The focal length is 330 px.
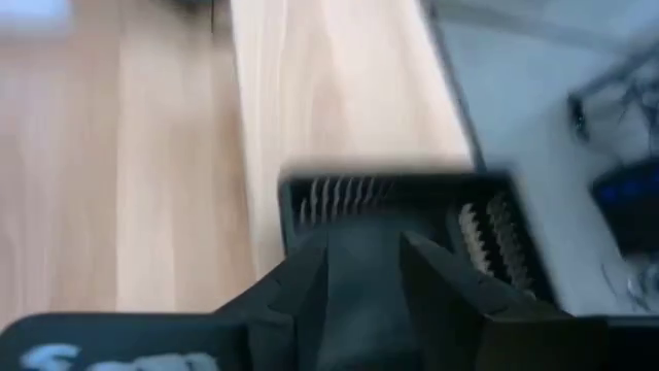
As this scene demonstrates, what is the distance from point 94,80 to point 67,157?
93 millimetres

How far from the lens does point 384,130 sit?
0.881 feet

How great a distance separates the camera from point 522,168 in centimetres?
193.3

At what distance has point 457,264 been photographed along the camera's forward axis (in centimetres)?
7.9

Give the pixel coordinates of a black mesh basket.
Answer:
(396,223)

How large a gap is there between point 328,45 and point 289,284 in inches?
10.12

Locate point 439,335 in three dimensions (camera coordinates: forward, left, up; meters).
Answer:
(0.076, -0.025, -0.034)

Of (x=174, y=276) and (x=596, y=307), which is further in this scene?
(x=596, y=307)

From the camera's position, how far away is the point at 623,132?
8.053 feet

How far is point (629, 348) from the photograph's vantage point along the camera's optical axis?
35 millimetres

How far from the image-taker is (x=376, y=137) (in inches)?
10.35

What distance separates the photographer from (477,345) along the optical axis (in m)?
0.06

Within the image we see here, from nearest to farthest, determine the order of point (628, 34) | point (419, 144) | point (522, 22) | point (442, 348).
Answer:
point (442, 348), point (419, 144), point (522, 22), point (628, 34)

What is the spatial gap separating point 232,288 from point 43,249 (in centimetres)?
16.3

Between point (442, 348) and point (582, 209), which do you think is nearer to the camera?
point (442, 348)

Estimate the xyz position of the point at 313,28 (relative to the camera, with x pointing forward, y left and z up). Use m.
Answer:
(0.285, 0.015, 0.136)

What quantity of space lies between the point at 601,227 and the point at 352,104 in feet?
7.78

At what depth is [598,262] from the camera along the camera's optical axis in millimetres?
1858
